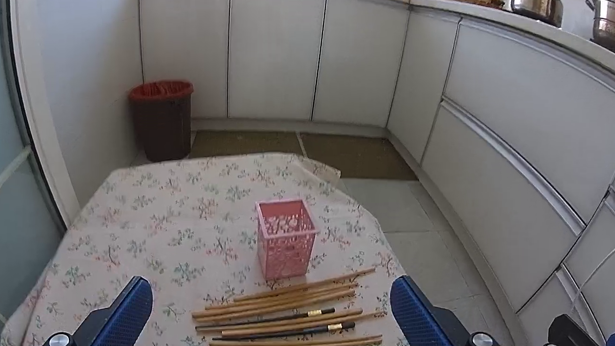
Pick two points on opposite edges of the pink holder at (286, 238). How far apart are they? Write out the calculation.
Physical size ≈ 12.0 cm
Edge pixels: (285, 200), (290, 278)
Size in pixels = sqrt((290 - 285)^2 + (278 - 200)^2) = 78 px
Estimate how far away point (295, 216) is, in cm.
45.4
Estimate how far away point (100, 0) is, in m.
0.647
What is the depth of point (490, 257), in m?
0.686
